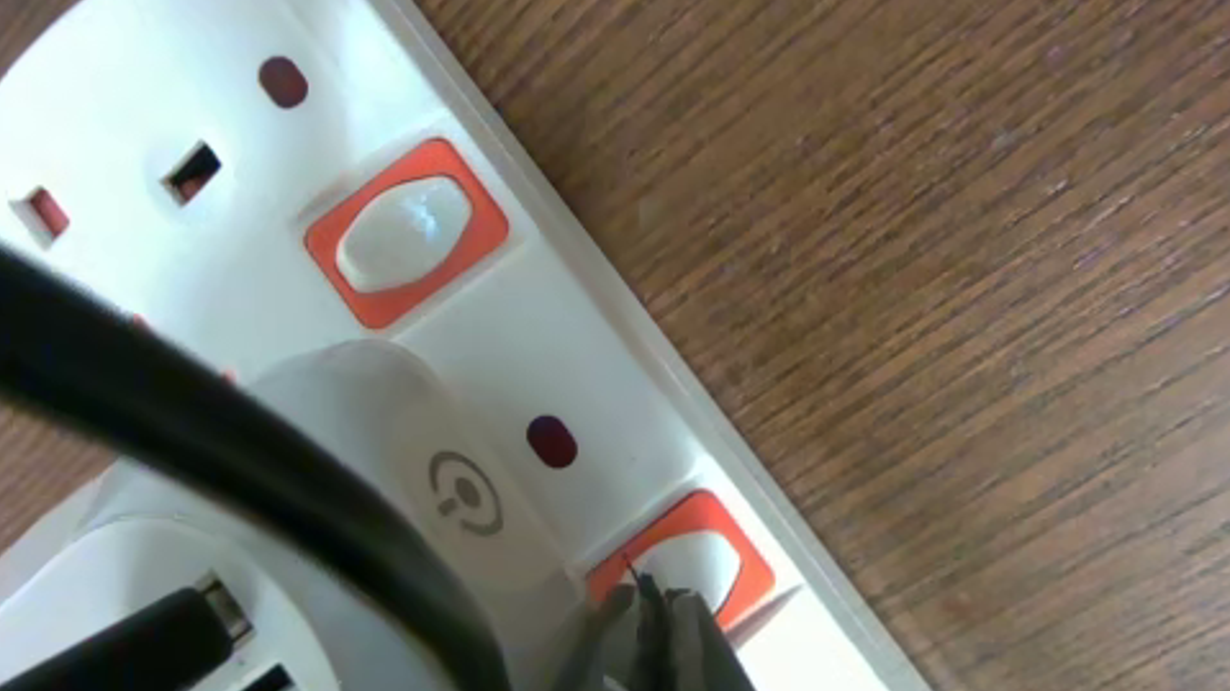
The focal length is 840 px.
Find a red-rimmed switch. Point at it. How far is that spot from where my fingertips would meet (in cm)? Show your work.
Where the fingertips would meet: at (658, 629), depth ≈ 9.5 cm
Red-rimmed switch: at (419, 224), depth ≈ 10.1 cm
Forward = object depth − fingertip depth = 10.1 − 9.5 = 0.6 cm
Right of the fingertips ≈ -2.9 cm
Down from the fingertips ≈ -4.7 cm
Straight-line distance = √(forward² + right² + down²) = √(0.6² + (-2.9)² + (-4.7)²) = 5.6 cm
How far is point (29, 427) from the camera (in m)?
0.152
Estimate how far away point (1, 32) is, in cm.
14.0
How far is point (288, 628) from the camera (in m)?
0.070
